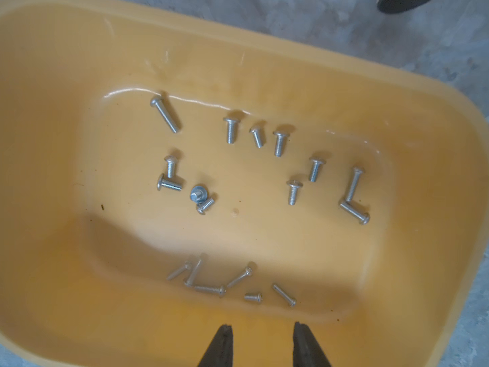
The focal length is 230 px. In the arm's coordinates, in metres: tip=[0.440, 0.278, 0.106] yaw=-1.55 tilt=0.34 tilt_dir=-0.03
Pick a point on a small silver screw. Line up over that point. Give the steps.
Small silver screw: at (293, 183)
Going straight down, the gripper lands at: (263, 260)
Error right in the image ≈ 0.022 m
Error up in the image ≈ 0.057 m
Image right, in the arm's axes = (cos(yaw), sin(yaw)) = (cos(-1.55), sin(-1.55)) = (0.021, -1.000)
Image up, in the arm's axes = (-sin(yaw), cos(yaw)) = (1.000, 0.021)
Move = error right * image right + error up * image up = 0.022 * (0.021, -1.000) + 0.057 * (1.000, 0.021) = (0.057, -0.021) m
Goal = tip + move = (0.440, 0.278) + (0.057, -0.021) = (0.497, 0.257) m
Distance to move = sqrt(0.057^2 + (-0.021)^2) = 0.061 m
Lined up to begin with (within 0.02 m)? 0.061 >= 0.02, so no
